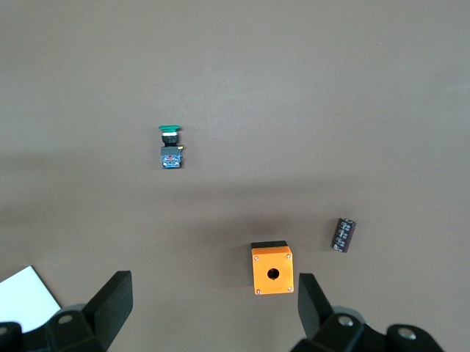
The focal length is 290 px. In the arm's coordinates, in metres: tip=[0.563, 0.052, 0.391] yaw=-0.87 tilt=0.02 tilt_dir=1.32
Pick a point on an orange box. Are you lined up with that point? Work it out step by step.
Orange box: pixel (272, 269)
Going straight down, the gripper lands at: (231, 187)
Gap right in the picture ≈ 0.075 m
Gap up in the picture ≈ -0.151 m
Picture right, in the arm's axes = (cos(yaw), sin(yaw)) = (cos(-0.87), sin(-0.87)) = (0.645, -0.764)
Picture up, in the arm's axes = (-sin(yaw), cos(yaw)) = (0.764, 0.645)
Move = gap right × picture right + gap up × picture up = 0.075 × (0.645, -0.764) + (-0.151) × (0.764, 0.645) = (-0.067, -0.155) m
Goal = tip + move = (0.563, 0.052) + (-0.067, -0.155) = (0.496, -0.103) m
Length of the move = √((-0.067)² + (-0.155)²) = 0.169 m
Lined up (within 0.02 m)? 0.169 ≥ 0.02, so no
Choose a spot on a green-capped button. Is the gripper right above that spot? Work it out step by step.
Green-capped button: pixel (170, 147)
Going straight down, the gripper lands at: (231, 187)
Gap right in the picture ≈ -0.110 m
Gap up in the picture ≈ 0.079 m
Picture right, in the arm's axes = (cos(yaw), sin(yaw)) = (cos(-0.87), sin(-0.87)) = (0.645, -0.764)
Picture up, in the arm's axes = (-sin(yaw), cos(yaw)) = (0.764, 0.645)
Move = gap right × picture right + gap up × picture up = -0.110 × (0.645, -0.764) + 0.079 × (0.764, 0.645) = (-0.011, 0.135) m
Goal = tip + move = (0.563, 0.052) + (-0.011, 0.135) = (0.552, 0.187) m
Length of the move = √((-0.011)² + 0.135²) = 0.135 m
Lined up (within 0.02 m)? 0.135 ≥ 0.02, so no
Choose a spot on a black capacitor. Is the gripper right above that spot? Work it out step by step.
Black capacitor: pixel (344, 235)
Going straight down, the gripper lands at: (231, 187)
Gap right in the picture ≈ 0.219 m
Gap up in the picture ≈ -0.094 m
Picture right, in the arm's axes = (cos(yaw), sin(yaw)) = (cos(-0.87), sin(-0.87)) = (0.645, -0.764)
Picture up, in the arm's axes = (-sin(yaw), cos(yaw)) = (0.764, 0.645)
Move = gap right × picture right + gap up × picture up = 0.219 × (0.645, -0.764) + (-0.094) × (0.764, 0.645) = (0.069, -0.228) m
Goal = tip + move = (0.563, 0.052) + (0.069, -0.228) = (0.632, -0.176) m
Length of the move = √(0.069² + (-0.228)²) = 0.238 m
Lined up (within 0.02 m)? 0.238 ≥ 0.02, so no
